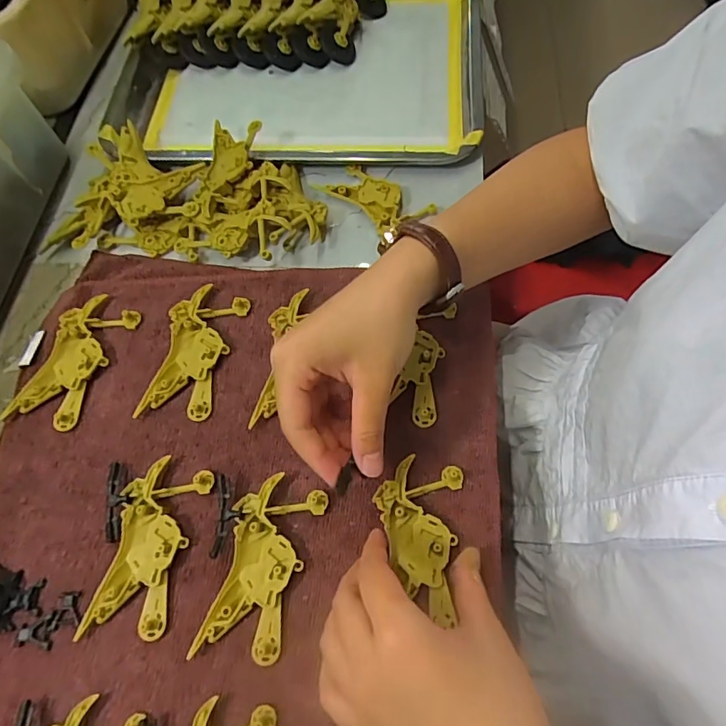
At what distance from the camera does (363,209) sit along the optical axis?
0.41 meters

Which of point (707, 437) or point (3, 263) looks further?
point (3, 263)

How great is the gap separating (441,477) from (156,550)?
181mm

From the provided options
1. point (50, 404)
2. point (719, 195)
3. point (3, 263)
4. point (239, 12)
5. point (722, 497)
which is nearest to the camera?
point (722, 497)

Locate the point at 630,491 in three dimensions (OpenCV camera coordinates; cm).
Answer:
(13.5, 6.4, 24.1)

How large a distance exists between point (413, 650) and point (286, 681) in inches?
4.61

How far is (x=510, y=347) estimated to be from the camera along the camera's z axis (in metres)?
0.41

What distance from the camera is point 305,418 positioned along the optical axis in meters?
0.26

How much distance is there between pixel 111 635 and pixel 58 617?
0.04 m

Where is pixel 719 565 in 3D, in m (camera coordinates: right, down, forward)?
(0.138, 0.078, 0.185)

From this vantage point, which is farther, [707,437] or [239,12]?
[239,12]

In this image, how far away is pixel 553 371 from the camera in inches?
14.92

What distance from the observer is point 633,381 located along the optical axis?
24.1 centimetres

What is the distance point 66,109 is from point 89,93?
0.03 metres

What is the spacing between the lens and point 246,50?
470 mm

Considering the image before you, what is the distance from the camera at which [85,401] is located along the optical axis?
1.201 feet

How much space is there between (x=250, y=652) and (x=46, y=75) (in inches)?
19.66

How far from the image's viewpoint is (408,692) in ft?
0.66

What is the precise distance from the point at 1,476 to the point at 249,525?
0.18 m

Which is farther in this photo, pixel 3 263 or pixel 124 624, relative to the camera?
pixel 3 263

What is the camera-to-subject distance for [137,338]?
0.38 meters

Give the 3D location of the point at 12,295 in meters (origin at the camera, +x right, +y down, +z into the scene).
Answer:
(-0.283, -0.056, 0.416)

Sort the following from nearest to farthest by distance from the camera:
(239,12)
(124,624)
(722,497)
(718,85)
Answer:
(722,497) → (718,85) → (124,624) → (239,12)
